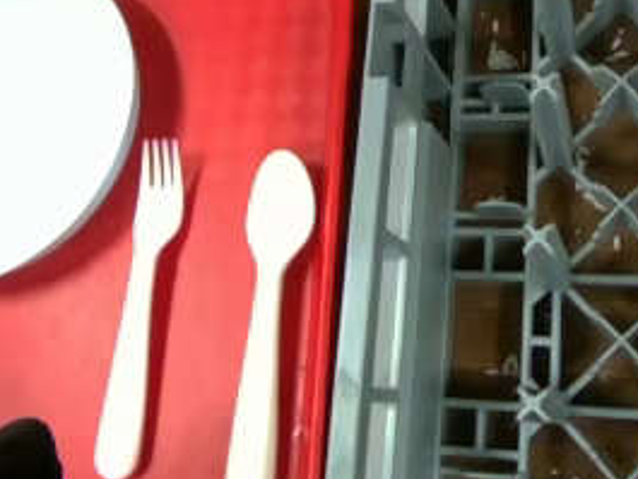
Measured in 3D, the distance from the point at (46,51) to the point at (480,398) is 30.2 cm.
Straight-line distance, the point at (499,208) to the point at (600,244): 4.4 cm.
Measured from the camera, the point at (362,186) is 26.0 cm away.
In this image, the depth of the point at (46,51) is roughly 44.8 cm.
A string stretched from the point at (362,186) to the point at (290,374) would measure 12.4 cm.
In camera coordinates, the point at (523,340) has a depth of 31.3 cm.
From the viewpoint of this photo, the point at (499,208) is 32.4 cm away.
